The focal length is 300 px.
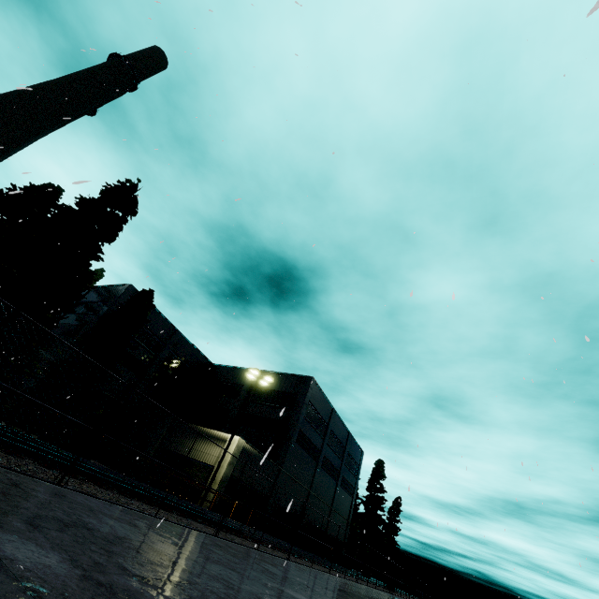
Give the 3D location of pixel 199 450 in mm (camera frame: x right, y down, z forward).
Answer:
(-8144, 12349, 24469)

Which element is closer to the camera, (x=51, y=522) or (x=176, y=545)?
(x=51, y=522)

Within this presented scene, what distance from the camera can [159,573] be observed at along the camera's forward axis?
2893 millimetres

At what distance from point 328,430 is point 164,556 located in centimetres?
3744

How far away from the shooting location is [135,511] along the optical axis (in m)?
6.22

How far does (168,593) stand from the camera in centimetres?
246

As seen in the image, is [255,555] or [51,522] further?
[255,555]

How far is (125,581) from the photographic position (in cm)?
232

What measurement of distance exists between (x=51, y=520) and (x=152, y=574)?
1.20 metres

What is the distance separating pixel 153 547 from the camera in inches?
149

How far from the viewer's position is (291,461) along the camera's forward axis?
3083 cm

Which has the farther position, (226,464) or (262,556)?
(226,464)

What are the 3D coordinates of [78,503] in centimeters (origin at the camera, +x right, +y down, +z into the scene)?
(-331, 305, 448)

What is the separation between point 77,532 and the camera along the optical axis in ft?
9.94

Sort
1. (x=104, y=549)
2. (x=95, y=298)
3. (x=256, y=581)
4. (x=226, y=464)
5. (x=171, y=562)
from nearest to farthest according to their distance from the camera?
(x=104, y=549) < (x=171, y=562) < (x=256, y=581) < (x=226, y=464) < (x=95, y=298)

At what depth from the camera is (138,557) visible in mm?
3096

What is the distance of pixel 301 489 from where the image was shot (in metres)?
32.6

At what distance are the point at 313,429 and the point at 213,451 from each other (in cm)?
1428

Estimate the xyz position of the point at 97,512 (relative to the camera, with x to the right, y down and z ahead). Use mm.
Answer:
(-2991, 3158, 4441)

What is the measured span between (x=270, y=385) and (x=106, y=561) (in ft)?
114

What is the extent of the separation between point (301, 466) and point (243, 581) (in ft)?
105

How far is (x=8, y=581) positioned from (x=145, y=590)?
3.59 feet

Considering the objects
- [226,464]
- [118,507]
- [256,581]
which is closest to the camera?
[256,581]
